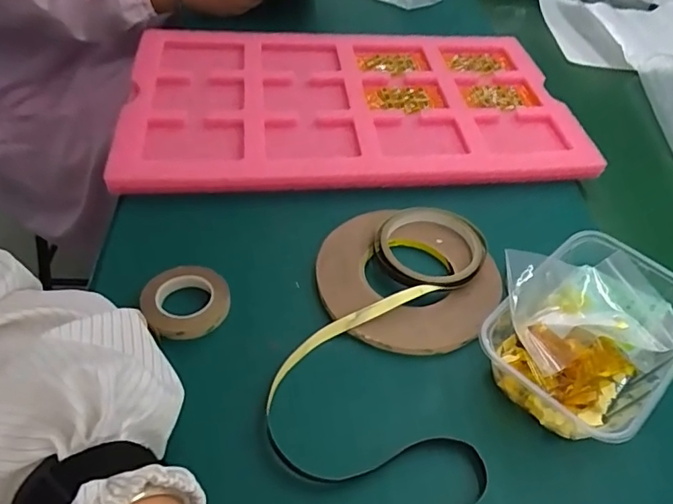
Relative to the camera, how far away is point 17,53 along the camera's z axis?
79.6 centimetres

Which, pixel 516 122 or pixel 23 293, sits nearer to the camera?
pixel 23 293

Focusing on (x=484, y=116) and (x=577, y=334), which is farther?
(x=484, y=116)

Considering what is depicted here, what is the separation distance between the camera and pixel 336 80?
0.643 meters

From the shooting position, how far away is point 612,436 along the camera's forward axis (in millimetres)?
300

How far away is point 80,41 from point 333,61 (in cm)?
36.6

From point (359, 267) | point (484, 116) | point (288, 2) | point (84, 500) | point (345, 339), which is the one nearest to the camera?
point (84, 500)

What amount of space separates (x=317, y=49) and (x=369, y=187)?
0.274 m

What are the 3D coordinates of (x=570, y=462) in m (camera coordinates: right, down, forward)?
(0.159, 0.143, 0.341)

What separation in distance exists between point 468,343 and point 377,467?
122 millimetres

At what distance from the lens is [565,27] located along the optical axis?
85.8 cm

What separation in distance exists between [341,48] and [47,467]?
0.586 meters

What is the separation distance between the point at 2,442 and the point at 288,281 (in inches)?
8.92

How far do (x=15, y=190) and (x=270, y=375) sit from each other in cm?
73.4

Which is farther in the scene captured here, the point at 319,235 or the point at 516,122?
the point at 516,122

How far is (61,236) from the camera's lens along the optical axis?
3.067ft

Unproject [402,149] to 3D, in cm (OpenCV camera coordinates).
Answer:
(7.1, -10.7, 54.9)

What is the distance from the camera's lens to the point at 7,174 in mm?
890

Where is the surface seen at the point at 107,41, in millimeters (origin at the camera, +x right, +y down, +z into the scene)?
(-314, -292, 762)

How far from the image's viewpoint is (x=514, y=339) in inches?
15.43

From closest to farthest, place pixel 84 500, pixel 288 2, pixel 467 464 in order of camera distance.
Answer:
pixel 84 500, pixel 467 464, pixel 288 2

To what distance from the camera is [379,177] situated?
0.518 meters

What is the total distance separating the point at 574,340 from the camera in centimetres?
34.9
